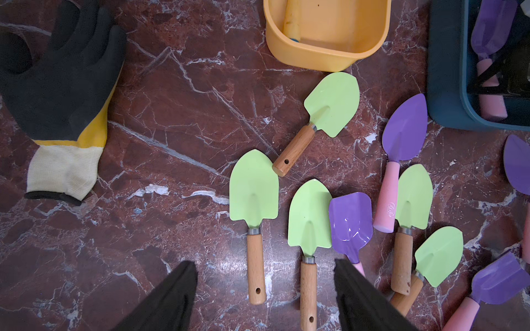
**Question:** Could you check if the purple shovel @ x=405, y=130 is to the left or right of the green shovel @ x=254, y=187 in this image?
**Answer:** right

**Question:** To avoid the yellow box @ x=343, y=26, does the gripper go right or left?
**Answer:** left

**Question:** Down or up: in the picture, where is the yellow box @ x=343, y=26 compared with the purple shovel @ x=405, y=130?
**Answer:** up

**Question:** Tell me whether the green shovel @ x=254, y=187 needs to go down or up in the image to reach the yellow box @ x=343, y=26.
**Answer:** up

